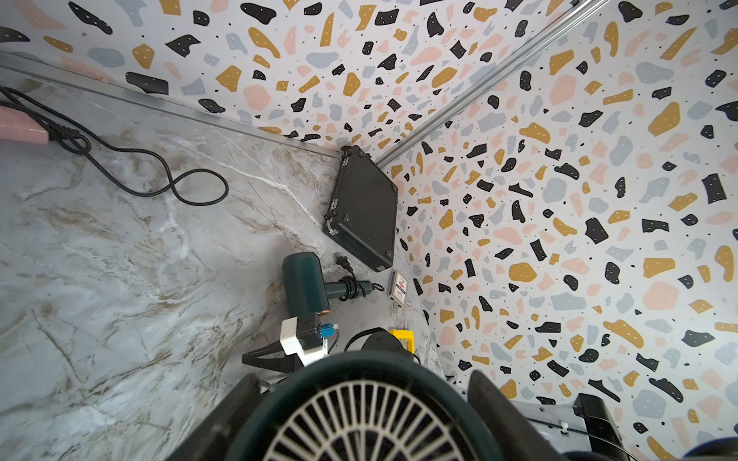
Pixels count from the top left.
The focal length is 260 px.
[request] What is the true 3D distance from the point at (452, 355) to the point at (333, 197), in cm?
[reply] 62.5 cm
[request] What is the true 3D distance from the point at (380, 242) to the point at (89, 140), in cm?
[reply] 54.8 cm
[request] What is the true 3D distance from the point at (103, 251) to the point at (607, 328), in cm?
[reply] 99.2 cm
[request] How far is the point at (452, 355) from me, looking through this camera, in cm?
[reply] 86.3 cm
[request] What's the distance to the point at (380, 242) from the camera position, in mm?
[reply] 680 mm
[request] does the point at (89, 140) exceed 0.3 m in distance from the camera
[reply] yes
